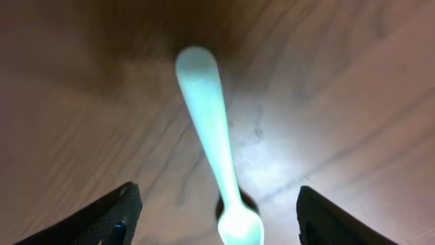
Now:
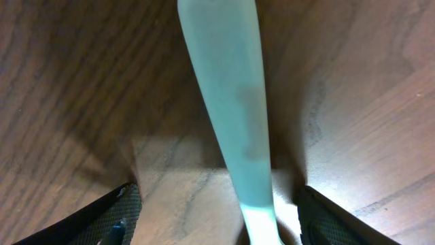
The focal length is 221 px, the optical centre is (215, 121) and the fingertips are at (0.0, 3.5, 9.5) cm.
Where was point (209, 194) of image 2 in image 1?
[198, 174]
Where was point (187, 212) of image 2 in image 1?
[184, 187]
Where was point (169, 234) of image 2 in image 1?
[172, 203]
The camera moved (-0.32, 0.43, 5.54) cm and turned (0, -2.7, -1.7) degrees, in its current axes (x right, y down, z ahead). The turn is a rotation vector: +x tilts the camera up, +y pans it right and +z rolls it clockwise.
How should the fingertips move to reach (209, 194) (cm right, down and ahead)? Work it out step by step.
Match in image 1: (198, 174)
Lens distortion: small
With the camera's turn undone = (198, 174) rotated by (0, 2.7, 1.7) degrees = (207, 173)
Parallax in y = 173 - 194 = -21 px
Pixels from centre = 173 - 121 = 52 px
Depth = (focal length * move down - pixels from centre * move ahead) / parallax = (221 * 0.43 - 52 * 5.54) / (-21) = (95.03 - 288.08) / (-21) = -193.05 / (-21) = 9.2 cm
Right of the camera = (x - centre x) * depth / focal length = (209 - 215) * 9.2 / 221 = -0.2 cm
Down from the camera = (y - centre y) * depth / focal length = (194 - 121) * 9.2 / 221 = 3.0 cm
Offset = (right, down, depth) - fingertips = (-0.2, 3.0, 9.2) - (0.0, 3.5, 9.5) = (-0.2, -0.5, -0.3) cm
Between the fingers? yes
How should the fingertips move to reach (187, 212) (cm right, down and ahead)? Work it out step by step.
Match in image 1: (184, 187)
Lens distortion: small
With the camera's turn undone = (184, 187) rotated by (0, 2.7, 1.7) degrees = (193, 186)
Parallax in y = 186 - 212 = -26 px
Pixels from centre = 186 - 121 = 65 px
Depth = (focal length * move down - pixels from centre * move ahead) / parallax = (221 * 0.43 - 65 * 5.54) / (-26) = (95.03 - 360.1) / (-26) = -265.07 / (-26) = 10.2 cm
Right of the camera = (x - centre x) * depth / focal length = (187 - 215) * 10.2 / 221 = -1.3 cm
Down from the camera = (y - centre y) * depth / focal length = (212 - 121) * 10.2 / 221 = 4.2 cm
Offset = (right, down, depth) - fingertips = (-1.3, 4.2, 10.2) - (0.0, 3.5, 9.5) = (-1.3, 0.7, 0.7) cm
Between the fingers? yes
